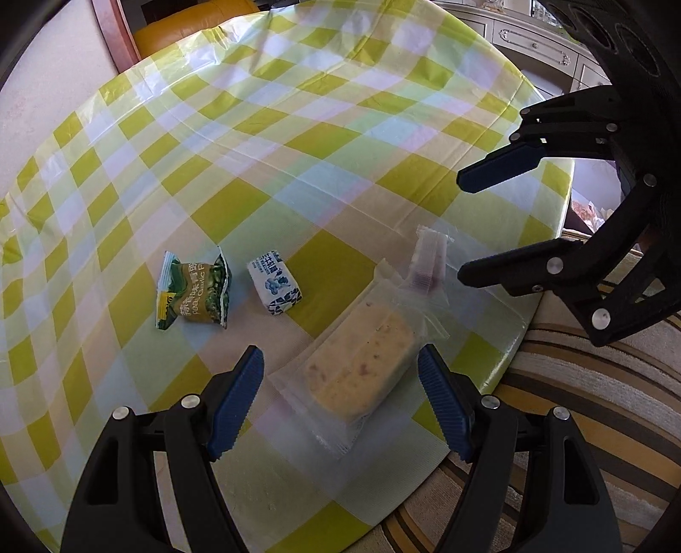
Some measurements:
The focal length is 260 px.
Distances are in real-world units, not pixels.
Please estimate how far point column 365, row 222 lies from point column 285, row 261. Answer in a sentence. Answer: distance from point column 365, row 222 to point column 285, row 261 is roughly 5.8 cm
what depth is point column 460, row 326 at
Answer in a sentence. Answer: The camera sees point column 460, row 326 at a depth of 13.0 cm.
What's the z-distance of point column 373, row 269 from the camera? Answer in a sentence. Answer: Point column 373, row 269 has a depth from the camera of 15.3 cm.
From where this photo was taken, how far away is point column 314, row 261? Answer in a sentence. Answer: Relative to the camera, point column 314, row 261 sits at a depth of 15.9 cm.
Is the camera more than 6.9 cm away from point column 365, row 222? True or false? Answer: True
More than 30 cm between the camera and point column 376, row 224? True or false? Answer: False
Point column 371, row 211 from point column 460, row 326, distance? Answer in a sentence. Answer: The real-world distance between point column 371, row 211 and point column 460, row 326 is approximately 9.5 cm.
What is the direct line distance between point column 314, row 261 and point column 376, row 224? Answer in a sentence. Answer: Measured point to point, point column 314, row 261 and point column 376, row 224 are 4.7 cm apart.
